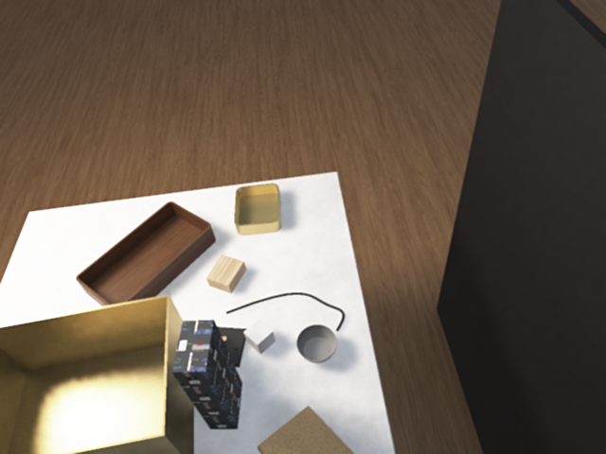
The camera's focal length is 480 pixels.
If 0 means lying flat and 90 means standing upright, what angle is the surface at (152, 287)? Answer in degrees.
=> 89
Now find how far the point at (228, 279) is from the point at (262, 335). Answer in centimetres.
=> 16
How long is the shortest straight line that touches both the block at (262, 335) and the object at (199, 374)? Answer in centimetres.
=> 6
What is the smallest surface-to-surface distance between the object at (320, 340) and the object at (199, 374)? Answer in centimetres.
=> 12
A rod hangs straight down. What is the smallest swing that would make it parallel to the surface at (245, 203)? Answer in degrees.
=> 90
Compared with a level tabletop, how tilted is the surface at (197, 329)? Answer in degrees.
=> 0
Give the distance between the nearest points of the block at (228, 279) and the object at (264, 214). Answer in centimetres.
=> 8
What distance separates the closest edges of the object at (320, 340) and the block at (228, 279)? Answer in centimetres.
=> 19
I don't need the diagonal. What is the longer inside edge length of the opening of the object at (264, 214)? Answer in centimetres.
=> 12
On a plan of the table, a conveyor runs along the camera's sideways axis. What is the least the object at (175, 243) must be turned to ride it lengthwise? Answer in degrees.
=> 52
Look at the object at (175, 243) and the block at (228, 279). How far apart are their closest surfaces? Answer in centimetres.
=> 6
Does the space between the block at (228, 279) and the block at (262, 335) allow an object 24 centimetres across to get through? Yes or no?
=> no
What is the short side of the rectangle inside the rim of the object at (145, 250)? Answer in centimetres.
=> 14
